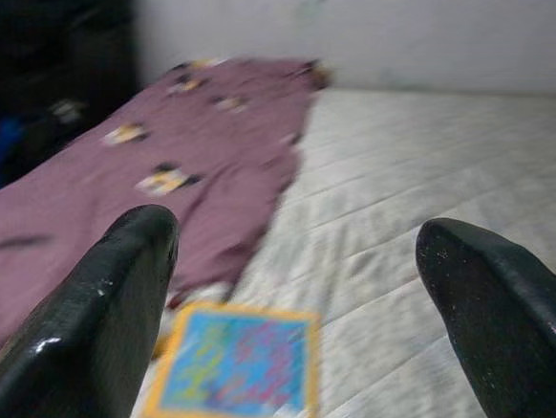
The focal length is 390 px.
Prompt: Between pixel (350, 394) and pixel (373, 272), how far is it? Use centimeters.
Response: 21.1 centimetres

Prompt: i need the depth for pixel (308, 221)
Use centimeters.
Response: 73.0 centimetres

Prompt: Find the depth of pixel (328, 400). Use centimeters.
Response: 44.3 centimetres

Prompt: Of the two, pixel (373, 272) and pixel (28, 197), which one is farther back?
Response: Pixel (28, 197)

Prompt: Report the depth value at pixel (350, 394). Use centimeters.
Response: 44.7 centimetres

Prompt: Give me the range from the camera to pixel (294, 125). Use centimeters.
Response: 106.6 centimetres

Prompt: What distance is there between pixel (294, 125) and pixel (28, 197)? Use centimeters.
Response: 65.5 centimetres

